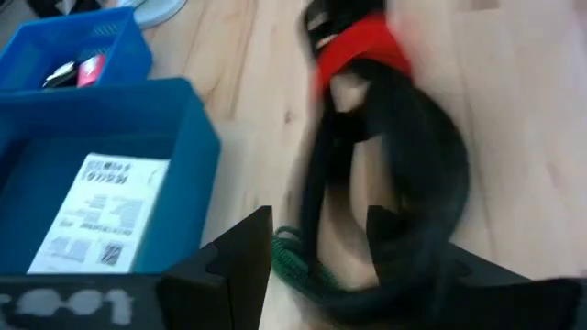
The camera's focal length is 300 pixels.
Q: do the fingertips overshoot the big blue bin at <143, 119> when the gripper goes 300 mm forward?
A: Yep.
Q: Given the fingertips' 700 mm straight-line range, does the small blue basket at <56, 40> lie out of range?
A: Nope.
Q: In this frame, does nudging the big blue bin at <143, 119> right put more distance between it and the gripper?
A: Nope.
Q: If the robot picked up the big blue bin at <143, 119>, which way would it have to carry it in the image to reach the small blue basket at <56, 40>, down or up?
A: Up.
